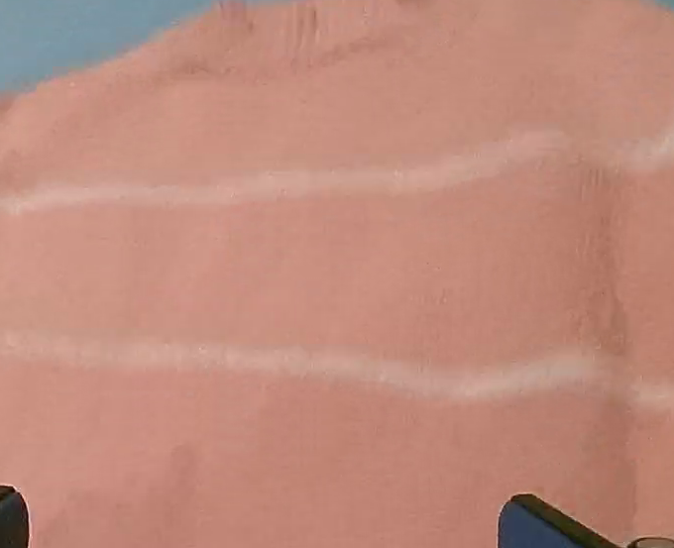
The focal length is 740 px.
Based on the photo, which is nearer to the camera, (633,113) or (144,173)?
(633,113)

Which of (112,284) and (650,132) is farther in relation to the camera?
(112,284)

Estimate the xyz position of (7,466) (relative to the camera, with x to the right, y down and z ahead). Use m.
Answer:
(-0.114, 0.066, 0.232)

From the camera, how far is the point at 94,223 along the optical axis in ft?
1.049

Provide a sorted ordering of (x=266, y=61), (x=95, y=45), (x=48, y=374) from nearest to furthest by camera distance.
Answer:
(x=48, y=374) < (x=266, y=61) < (x=95, y=45)

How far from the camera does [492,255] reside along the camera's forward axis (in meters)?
0.231

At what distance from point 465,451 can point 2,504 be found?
118mm

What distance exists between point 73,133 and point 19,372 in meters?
0.173

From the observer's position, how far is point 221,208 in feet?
0.966

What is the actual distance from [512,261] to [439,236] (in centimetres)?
2.9

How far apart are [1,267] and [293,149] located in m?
0.148

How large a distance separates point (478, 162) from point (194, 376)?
12.6cm

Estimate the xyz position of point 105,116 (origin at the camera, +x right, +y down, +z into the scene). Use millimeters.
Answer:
(-127, -89, 391)

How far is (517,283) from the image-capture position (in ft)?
0.720

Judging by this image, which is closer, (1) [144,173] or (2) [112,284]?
(2) [112,284]

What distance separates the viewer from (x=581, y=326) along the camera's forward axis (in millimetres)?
199

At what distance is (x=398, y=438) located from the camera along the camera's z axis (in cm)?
19.6

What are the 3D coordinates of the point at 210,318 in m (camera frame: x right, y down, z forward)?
(-0.044, 0.015, 0.252)

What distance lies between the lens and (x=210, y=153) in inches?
12.92

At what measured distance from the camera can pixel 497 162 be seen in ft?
0.856

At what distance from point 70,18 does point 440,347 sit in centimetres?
48.2

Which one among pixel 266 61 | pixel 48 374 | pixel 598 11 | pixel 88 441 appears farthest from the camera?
pixel 266 61

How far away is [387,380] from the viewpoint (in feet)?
0.690
